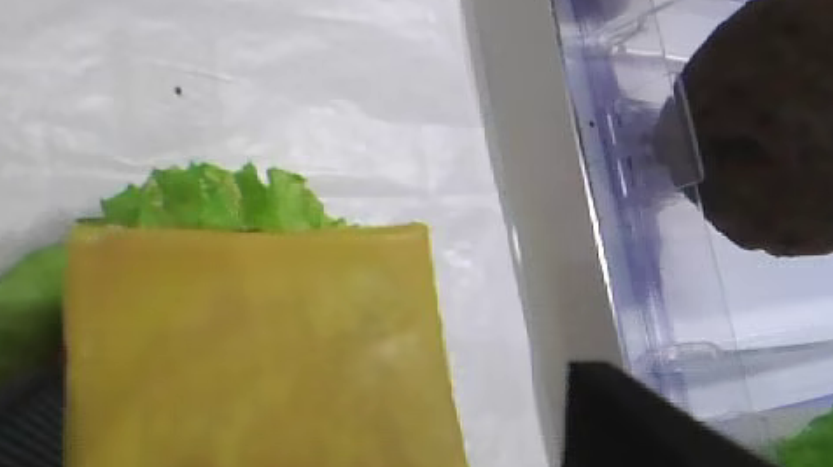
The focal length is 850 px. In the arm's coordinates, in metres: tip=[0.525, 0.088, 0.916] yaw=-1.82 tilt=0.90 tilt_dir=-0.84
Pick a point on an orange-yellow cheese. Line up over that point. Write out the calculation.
Orange-yellow cheese: at (258, 441)
Spot straight below the gripper: (200, 444)
Gap right in the picture ≈ 0.011 m
Gap up in the picture ≈ 0.001 m
Picture right, in the arm's axes = (cos(yaw), sin(yaw)) = (cos(-1.82), sin(-1.82)) = (-0.247, -0.969)
Picture up, in the arm's axes = (-sin(yaw), cos(yaw)) = (0.969, -0.247)
Move = gap right · picture right + gap up · picture up = 0.011 · (-0.247, -0.969) + 0.001 · (0.969, -0.247) = (-0.002, -0.011) m
New position = tip + move = (0.525, 0.088) + (-0.002, -0.011) = (0.523, 0.077) m
Distance to move = √((-0.002)² + (-0.011)²) = 0.011 m
Already lined up (within 0.02 m)? 0.011 < 0.02, so yes
